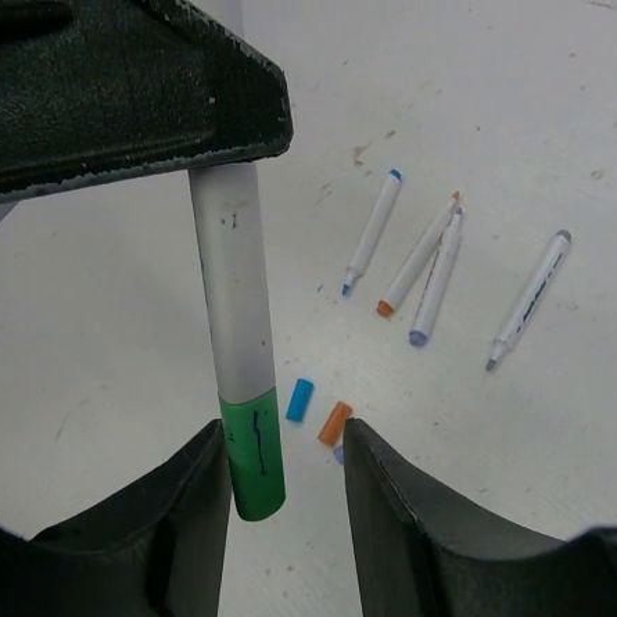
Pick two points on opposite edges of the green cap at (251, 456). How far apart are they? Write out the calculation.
True size ≈ 1.1 cm
Endpoints: (230, 460), (280, 453)
Apparent size = sqrt((280 - 230)^2 + (460 - 453)^2) = 50 px
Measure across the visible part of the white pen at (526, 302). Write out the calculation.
True size ≈ 11.0 cm
Endpoints: (488, 371), (566, 232)
Apparent size = sqrt((566 - 488)^2 + (371 - 232)^2) = 159 px
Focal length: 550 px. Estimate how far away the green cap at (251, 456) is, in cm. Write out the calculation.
Distance from the camera = focal length * true size / apparent size = 550 * 1.1 / 50 = 12.1 cm
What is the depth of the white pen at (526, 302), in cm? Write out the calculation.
Distance from the camera = focal length * true size / apparent size = 550 * 11.0 / 159 = 38.1 cm
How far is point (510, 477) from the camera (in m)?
0.335
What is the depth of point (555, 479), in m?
0.327
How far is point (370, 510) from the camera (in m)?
0.100
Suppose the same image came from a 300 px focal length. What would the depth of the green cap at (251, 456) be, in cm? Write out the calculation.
Distance from the camera = focal length * true size / apparent size = 300 * 1.1 / 50 = 6.6 cm
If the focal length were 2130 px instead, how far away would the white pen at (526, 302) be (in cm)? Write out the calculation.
Distance from the camera = focal length * true size / apparent size = 2130 * 11.0 / 159 = 147.4 cm
